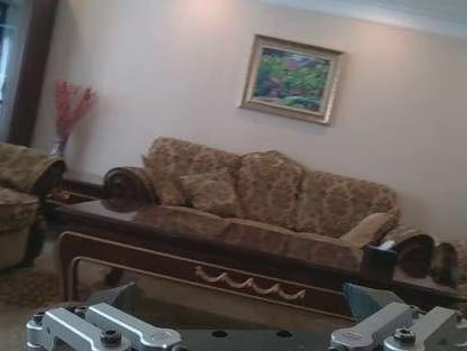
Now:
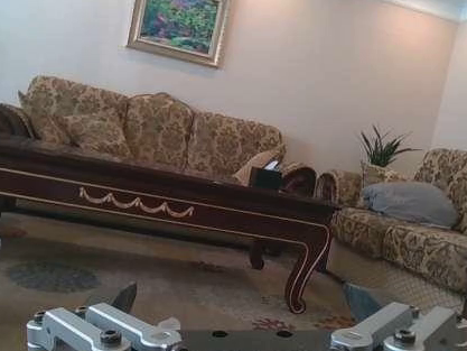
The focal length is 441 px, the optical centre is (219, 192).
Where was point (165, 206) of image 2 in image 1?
[276, 288]
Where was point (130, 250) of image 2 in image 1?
[239, 316]
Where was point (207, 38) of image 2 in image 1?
[318, 97]
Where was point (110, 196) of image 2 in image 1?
[224, 276]
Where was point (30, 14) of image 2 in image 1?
[154, 80]
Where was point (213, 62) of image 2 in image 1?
[323, 119]
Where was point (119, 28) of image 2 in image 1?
[233, 90]
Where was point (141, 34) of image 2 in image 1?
[254, 95]
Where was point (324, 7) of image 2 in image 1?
[443, 60]
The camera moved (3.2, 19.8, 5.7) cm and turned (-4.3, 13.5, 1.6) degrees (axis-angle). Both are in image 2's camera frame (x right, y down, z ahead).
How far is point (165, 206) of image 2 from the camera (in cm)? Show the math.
Match in image 1: (276, 288)
Lens distortion: small
Corrected for the turn = (276, 288) rotated by (4.3, -13.5, -1.6) degrees = (174, 253)
Parallax in y = 253 − 206 = 47 px
Pixels from centre = 253 − 192 = 61 px
Depth = (focal length × move down − pixels from centre × move ahead) / parallax = (441 × 19.8 − 61 × 5.7) / 47 = (8731.8 − 347.7) / 47 = 8384.1 / 47 = 178.4 cm
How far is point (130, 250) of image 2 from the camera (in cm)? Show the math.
Match in image 1: (239, 316)
Lens distortion: small
Corrected for the turn = (239, 316) rotated by (4.3, -13.5, -1.6) degrees = (138, 283)
Parallax in y = 283 − 250 = 33 px
Pixels from centre = 283 − 192 = 91 px
Depth = (focal length × move down − pixels from centre × move ahead) / parallax = (441 × 19.8 − 91 × 5.7) / 33 = (8731.8 − 518.7) / 33 = 8213.1 / 33 = 248.9 cm
